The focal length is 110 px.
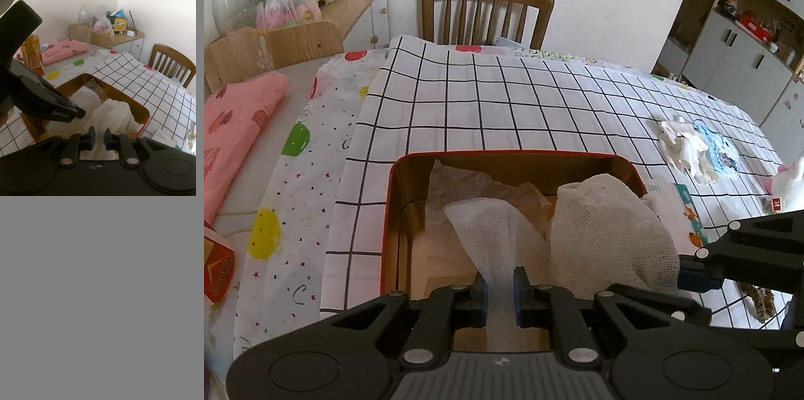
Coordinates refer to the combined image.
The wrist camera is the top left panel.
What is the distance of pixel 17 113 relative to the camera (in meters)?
0.230

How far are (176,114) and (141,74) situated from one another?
0.650 feet

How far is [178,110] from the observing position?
284 mm

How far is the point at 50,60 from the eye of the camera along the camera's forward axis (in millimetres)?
413

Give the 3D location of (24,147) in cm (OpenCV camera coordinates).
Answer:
(-15.6, 10.0, 18.1)

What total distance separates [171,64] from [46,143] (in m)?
1.088

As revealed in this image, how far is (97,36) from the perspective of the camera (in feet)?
1.831

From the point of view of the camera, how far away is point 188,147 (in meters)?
0.197

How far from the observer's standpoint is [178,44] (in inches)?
28.70

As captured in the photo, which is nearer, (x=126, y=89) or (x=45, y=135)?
(x=45, y=135)

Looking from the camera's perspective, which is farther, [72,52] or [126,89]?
[72,52]

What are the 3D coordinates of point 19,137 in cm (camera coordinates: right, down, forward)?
(-17.5, 8.5, 19.3)

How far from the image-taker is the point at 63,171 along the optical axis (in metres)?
0.047

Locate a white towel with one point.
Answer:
[111,111]

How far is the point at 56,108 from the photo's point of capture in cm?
9.8

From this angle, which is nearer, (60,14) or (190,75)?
(60,14)

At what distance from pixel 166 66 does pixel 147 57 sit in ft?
0.722

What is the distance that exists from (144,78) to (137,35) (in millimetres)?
691
